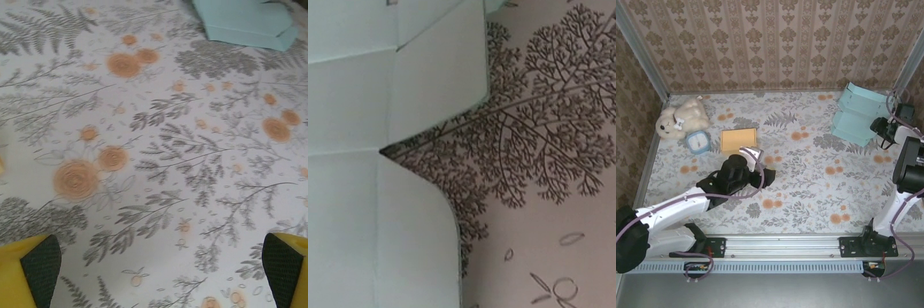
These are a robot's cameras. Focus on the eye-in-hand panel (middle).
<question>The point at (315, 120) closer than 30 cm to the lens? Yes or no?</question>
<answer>yes</answer>
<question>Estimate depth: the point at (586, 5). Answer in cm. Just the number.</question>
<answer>15.3</answer>
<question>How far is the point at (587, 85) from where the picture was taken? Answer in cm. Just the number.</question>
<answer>14.7</answer>
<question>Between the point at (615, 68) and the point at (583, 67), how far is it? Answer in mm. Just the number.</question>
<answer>10</answer>
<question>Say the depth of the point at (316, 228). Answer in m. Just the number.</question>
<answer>0.161</answer>
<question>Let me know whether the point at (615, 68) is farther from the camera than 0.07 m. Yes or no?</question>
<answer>yes</answer>
